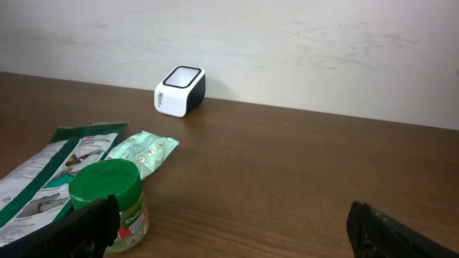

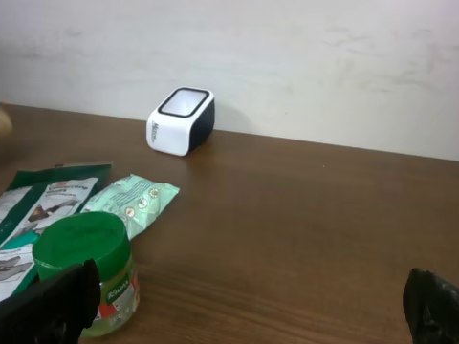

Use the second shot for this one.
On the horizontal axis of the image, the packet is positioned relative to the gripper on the left.
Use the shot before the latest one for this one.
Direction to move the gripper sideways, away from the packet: right.
